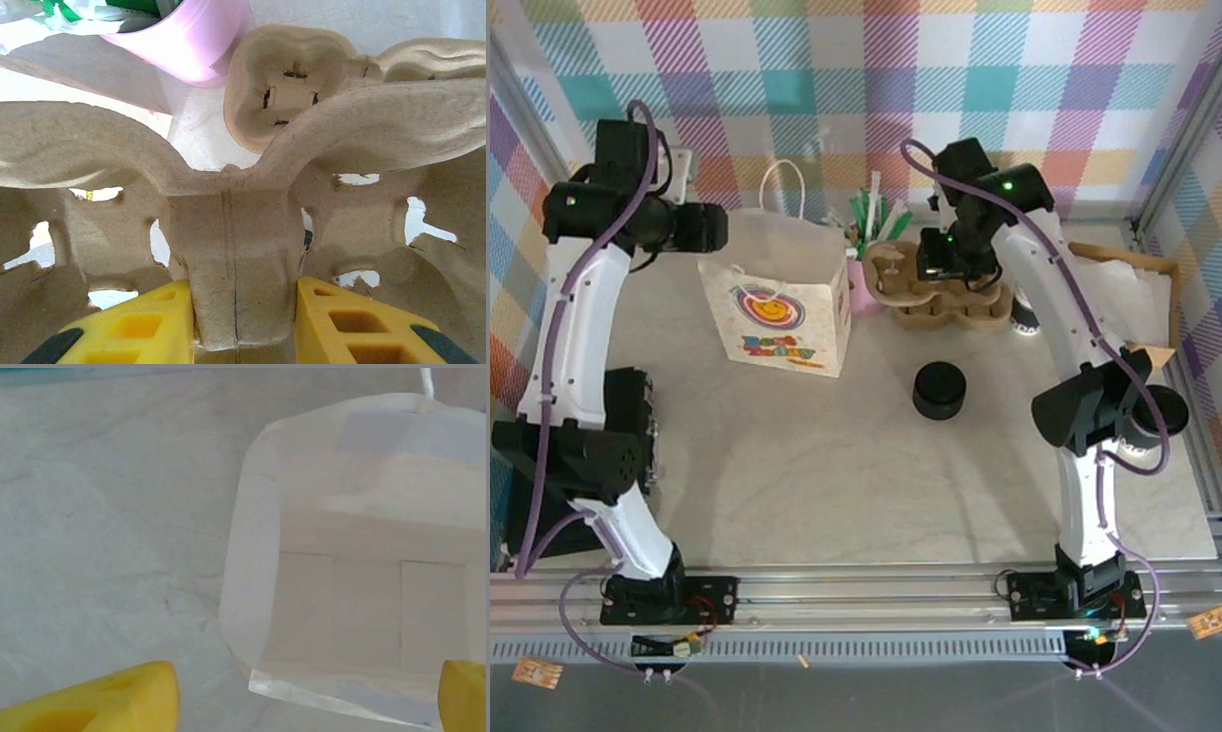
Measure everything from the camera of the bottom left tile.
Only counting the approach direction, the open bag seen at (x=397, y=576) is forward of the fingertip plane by 299mm.
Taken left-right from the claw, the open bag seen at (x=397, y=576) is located 95mm right.
